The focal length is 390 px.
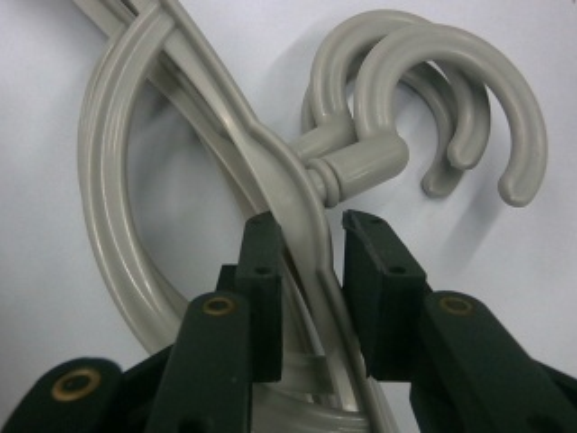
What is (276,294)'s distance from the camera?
0.070m

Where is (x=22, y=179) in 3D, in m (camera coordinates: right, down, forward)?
(-0.085, -0.012, 0.123)

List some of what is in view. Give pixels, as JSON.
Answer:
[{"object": "top hanger", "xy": [296, 181]}]

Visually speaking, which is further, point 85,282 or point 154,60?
point 85,282

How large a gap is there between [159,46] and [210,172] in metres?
0.052

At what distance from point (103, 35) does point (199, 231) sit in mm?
79

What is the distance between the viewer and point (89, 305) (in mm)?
119

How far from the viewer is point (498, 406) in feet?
0.158

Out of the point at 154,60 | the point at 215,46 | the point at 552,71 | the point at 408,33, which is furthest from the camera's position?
the point at 552,71

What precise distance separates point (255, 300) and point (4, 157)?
0.106 metres

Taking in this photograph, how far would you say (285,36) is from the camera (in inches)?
5.91

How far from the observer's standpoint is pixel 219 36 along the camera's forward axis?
5.71 inches

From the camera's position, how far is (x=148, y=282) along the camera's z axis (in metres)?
0.082

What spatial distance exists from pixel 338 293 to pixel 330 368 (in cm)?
1.6

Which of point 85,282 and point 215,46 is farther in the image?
point 215,46

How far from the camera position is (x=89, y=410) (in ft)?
0.168

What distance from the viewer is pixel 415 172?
14.9 cm

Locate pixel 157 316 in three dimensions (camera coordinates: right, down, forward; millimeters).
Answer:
(-28, 21, 82)
